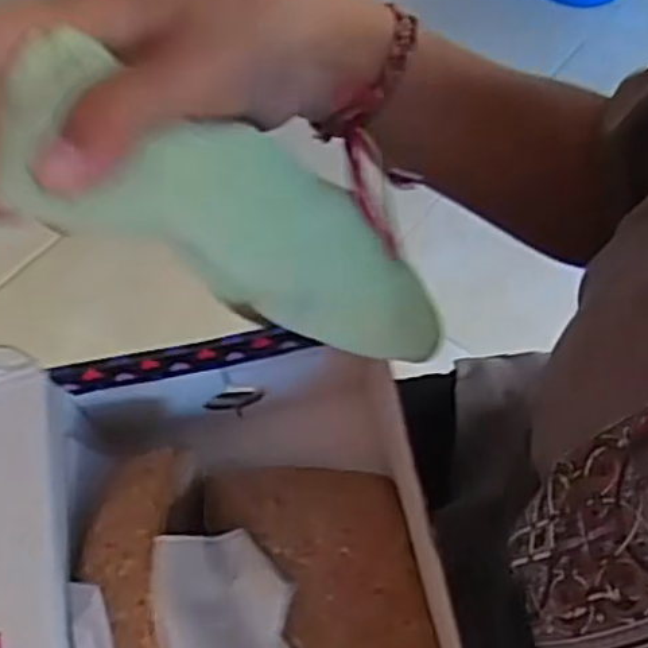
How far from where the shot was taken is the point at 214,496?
38.3cm

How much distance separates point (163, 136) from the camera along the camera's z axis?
0.897 feet

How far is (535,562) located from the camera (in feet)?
0.925

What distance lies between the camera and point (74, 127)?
0.259 meters

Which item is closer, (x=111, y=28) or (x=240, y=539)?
(x=111, y=28)

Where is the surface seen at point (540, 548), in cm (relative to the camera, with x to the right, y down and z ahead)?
(7.0, 7.3, 28.1)

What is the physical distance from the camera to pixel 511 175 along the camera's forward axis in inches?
15.95

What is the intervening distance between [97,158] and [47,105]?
0.020 m

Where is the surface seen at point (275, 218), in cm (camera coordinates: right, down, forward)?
(-1.6, -3.6, 29.9)

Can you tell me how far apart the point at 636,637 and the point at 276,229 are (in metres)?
0.170

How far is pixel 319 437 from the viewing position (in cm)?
44.4

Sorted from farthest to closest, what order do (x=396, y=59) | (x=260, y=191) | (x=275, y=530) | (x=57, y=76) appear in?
1. (x=275, y=530)
2. (x=396, y=59)
3. (x=260, y=191)
4. (x=57, y=76)

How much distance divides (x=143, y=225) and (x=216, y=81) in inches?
2.04

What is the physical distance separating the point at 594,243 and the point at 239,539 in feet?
0.765

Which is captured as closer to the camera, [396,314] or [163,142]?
[163,142]

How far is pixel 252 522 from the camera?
380mm

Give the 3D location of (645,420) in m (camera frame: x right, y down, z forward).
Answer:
(0.093, 0.028, 0.250)

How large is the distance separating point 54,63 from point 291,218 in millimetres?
91

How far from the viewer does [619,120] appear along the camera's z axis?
14.67 inches

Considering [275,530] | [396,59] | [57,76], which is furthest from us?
[275,530]

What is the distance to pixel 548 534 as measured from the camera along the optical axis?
0.917 feet

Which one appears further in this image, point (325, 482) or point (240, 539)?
point (325, 482)

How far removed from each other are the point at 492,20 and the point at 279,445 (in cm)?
149.0
